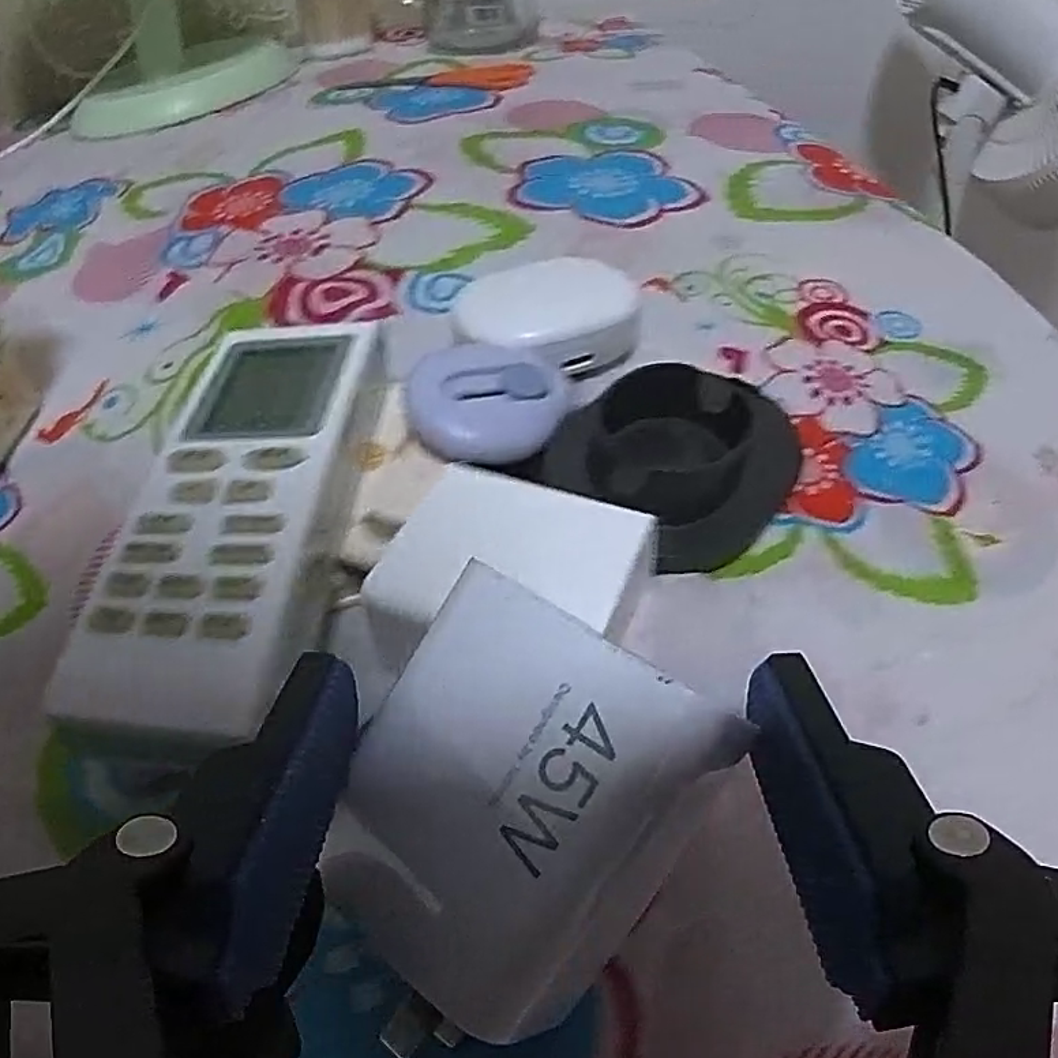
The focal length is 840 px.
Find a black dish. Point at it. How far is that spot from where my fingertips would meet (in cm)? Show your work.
Where the fingertips would meet: at (559, 689), depth ≈ 12.9 cm
Black dish: at (668, 466), depth ≈ 19.5 cm
Ahead = object depth - fingertip depth = 19.5 - 12.9 = 6.6 cm
Right of the fingertips ≈ 2.6 cm
Down from the fingertips ≈ -3.4 cm
Distance = √(ahead² + right² + down²) = √(6.6² + 2.6² + (-3.4)²) = 7.9 cm
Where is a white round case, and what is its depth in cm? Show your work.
Location: (546, 323)
Edge pixels: (472, 282), (640, 336)
Apparent size = √((640 - 472)² + (336 - 282)²) = 176 px
Actual size ≈ 5.2 cm
Distance = focal length × actual size / apparent size = 840 × 5.2 / 176 = 24.8 cm
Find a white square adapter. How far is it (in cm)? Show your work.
Location: (518, 548)
Edge pixels: (368, 575), (657, 536)
Apparent size = √((657 - 368)² + (575 - 536)²) = 292 px
Actual size ≈ 5.5 cm
Distance = focal length × actual size / apparent size = 840 × 5.5 / 292 = 15.8 cm
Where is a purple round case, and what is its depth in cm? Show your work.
Location: (484, 398)
Edge pixels: (404, 394), (563, 418)
Apparent size = √((563 - 404)² + (418 - 394)²) = 161 px
Actual size ≈ 4.0 cm
Distance = focal length × actual size / apparent size = 840 × 4.0 / 161 = 20.9 cm
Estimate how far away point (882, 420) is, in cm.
21.7
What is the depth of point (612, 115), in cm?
41.7
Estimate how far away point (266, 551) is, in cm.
15.2
